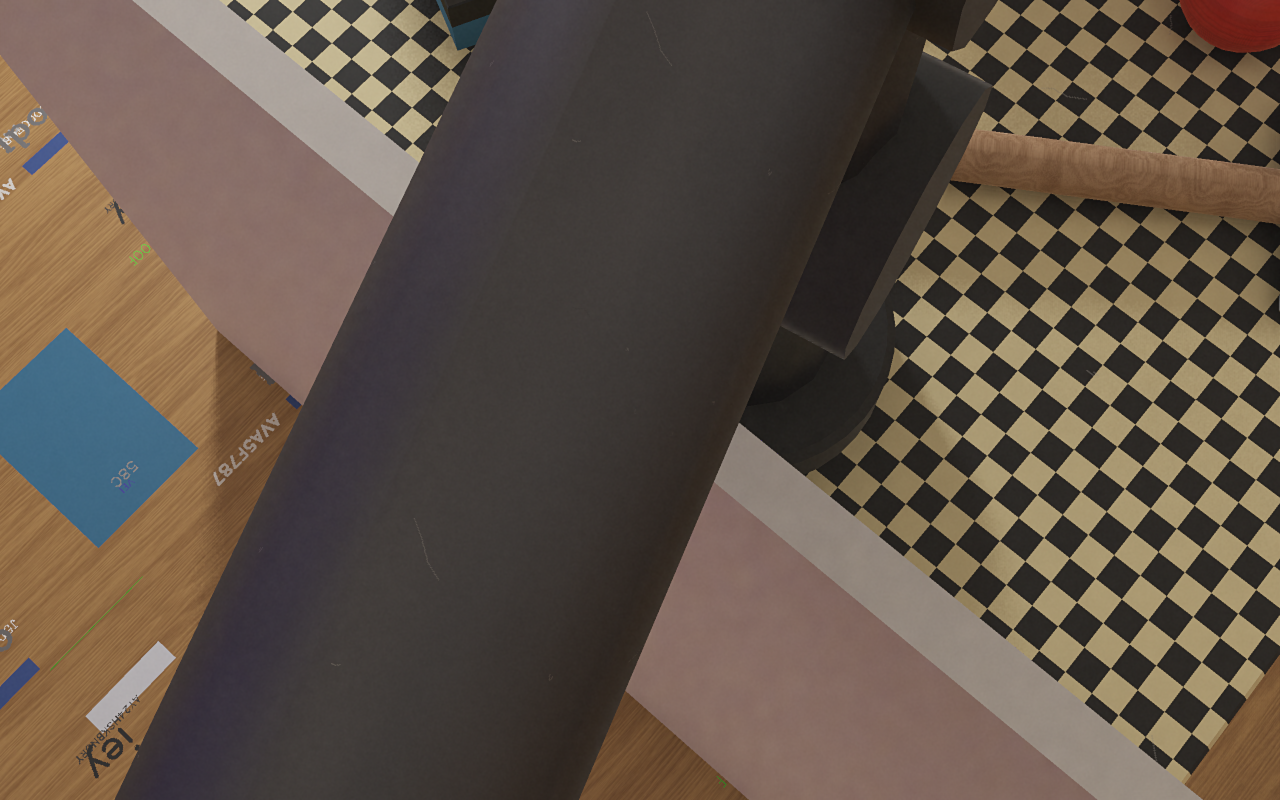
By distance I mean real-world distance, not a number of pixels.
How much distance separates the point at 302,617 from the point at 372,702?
1.9 cm

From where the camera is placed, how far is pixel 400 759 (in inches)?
9.35

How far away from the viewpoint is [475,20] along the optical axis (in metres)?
0.71

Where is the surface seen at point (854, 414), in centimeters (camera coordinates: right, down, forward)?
(9.2, 0.6, 63.1)

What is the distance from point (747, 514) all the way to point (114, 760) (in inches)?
37.20

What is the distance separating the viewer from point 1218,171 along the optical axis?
0.68 metres

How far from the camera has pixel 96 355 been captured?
1348 millimetres

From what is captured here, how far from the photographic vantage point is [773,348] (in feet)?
1.86

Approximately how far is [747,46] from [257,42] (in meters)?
0.30

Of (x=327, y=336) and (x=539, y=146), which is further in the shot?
(x=327, y=336)

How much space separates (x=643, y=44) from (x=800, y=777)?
26.77 inches

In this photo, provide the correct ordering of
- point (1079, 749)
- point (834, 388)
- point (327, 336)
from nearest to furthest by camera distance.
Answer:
point (1079, 749), point (834, 388), point (327, 336)

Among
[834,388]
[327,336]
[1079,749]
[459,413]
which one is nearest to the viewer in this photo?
[459,413]

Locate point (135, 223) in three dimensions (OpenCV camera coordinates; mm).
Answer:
(-385, -135, 1125)

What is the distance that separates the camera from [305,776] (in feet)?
0.78

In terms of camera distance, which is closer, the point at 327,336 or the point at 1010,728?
the point at 1010,728

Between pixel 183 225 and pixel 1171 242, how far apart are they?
0.58m

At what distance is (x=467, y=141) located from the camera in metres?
0.26

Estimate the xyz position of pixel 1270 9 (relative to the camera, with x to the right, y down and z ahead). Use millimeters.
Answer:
(290, -179, 676)

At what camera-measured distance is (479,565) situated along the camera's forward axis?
0.24 meters

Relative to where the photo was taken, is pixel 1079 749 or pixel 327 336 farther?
pixel 327 336

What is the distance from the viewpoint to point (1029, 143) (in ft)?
2.24

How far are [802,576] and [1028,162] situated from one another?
294 millimetres
